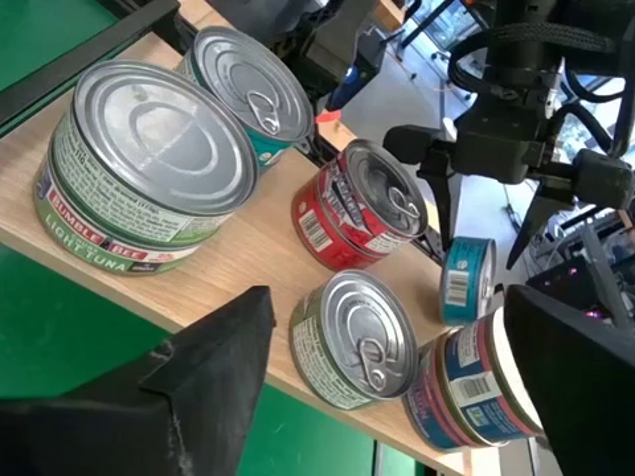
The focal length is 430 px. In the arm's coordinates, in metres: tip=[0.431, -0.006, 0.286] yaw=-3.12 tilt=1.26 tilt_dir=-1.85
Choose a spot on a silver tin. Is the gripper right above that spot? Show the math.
Silver tin: pixel (384, 185)
Where the gripper would land: (151, 453)
Gap right in the picture ~ 0.080 m
Gap up in the picture ~ 0.186 m
Picture right, in the arm's axes = (cos(yaw), sin(yaw)) = (cos(-3.12), sin(-3.12)) = (-1.000, -0.022)
Picture up, in the arm's axes = (-sin(yaw), cos(yaw)) = (0.022, -1.000)
Move = gap right * picture right + gap up * picture up = 0.080 * (-1.000, -0.022) + 0.186 * (0.022, -1.000) = (-0.076, -0.188) m
Target = tip + move = (0.431, -0.006) + (-0.076, -0.188) = (0.355, -0.194) m
Distance to move = sqrt((-0.076)**2 + (-0.188)**2) = 0.203 m
Lined up (within 0.02 m)? 0.203 >= 0.02, so no
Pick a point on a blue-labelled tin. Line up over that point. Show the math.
Blue-labelled tin: pixel (490, 396)
Where the gripper would land: (151, 453)
Gap right in the picture ~ 0.166 m
Gap up in the picture ~ 0.052 m
Picture right, in the arm's axes = (cos(yaw), sin(yaw)) = (cos(-3.12), sin(-3.12)) = (-1.000, -0.022)
Picture up, in the arm's axes = (-sin(yaw), cos(yaw)) = (0.022, -1.000)
Move = gap right * picture right + gap up * picture up = 0.166 * (-1.000, -0.022) + 0.052 * (0.022, -1.000) = (-0.165, -0.056) m
Target = tip + move = (0.431, -0.006) + (-0.165, -0.056) = (0.266, -0.062) m
Distance to move = sqrt((-0.165)**2 + (-0.056)**2) = 0.174 m
Lined up to begin with (within 0.02 m)? 0.174 >= 0.02, so no
